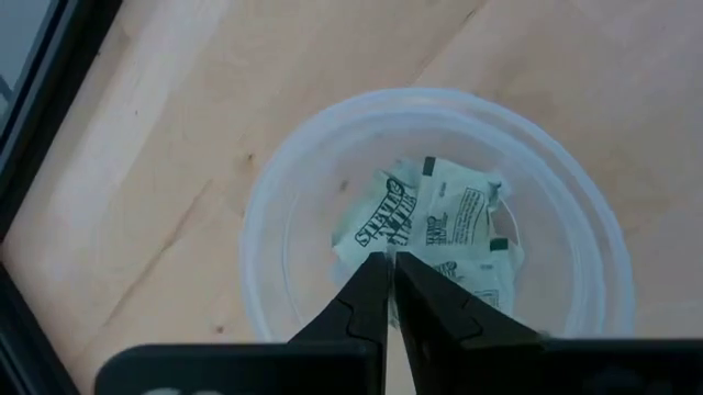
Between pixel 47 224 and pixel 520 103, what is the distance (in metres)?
0.28

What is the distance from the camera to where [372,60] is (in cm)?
13.9

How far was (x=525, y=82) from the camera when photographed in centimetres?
12.0

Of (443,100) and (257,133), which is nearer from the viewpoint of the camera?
(443,100)

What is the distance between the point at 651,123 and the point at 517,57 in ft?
0.15

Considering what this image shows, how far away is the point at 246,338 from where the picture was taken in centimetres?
17.7

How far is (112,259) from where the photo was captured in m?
0.21

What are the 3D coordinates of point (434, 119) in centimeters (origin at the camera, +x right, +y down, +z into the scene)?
(2.9, -3.0, 12.9)

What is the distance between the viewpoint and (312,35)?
0.482ft

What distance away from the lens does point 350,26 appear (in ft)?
0.46

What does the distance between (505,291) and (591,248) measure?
0.03 m

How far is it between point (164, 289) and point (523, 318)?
0.596 feet

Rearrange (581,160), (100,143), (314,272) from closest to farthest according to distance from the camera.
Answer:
(581,160), (314,272), (100,143)

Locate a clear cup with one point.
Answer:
(275,219)

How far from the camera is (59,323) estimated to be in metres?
0.24

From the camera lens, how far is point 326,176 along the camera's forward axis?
148 mm

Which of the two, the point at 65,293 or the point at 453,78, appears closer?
the point at 453,78

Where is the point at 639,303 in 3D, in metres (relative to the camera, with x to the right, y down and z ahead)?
(0.093, 0.033, 0.114)
